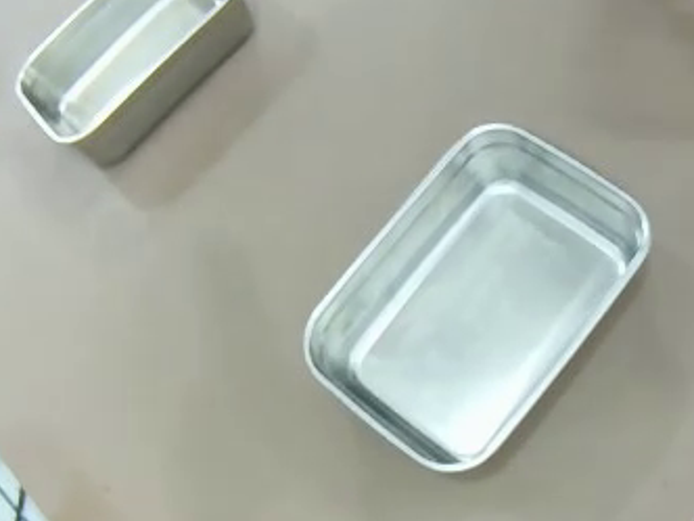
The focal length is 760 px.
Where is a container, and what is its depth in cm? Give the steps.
Position in the image: (465, 308)
Edges: (391, 220), (564, 365)
Size in the image = sqrt((564 - 391)^2 + (365 - 220)^2) = 226 px
Real size ≈ 13.2 cm
Distance from the camera = focal length * real size / size in the image = 760 * 13.2 / 226 = 44.4 cm
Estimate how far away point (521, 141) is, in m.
0.443
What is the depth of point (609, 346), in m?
0.444
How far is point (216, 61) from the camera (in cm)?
53.5
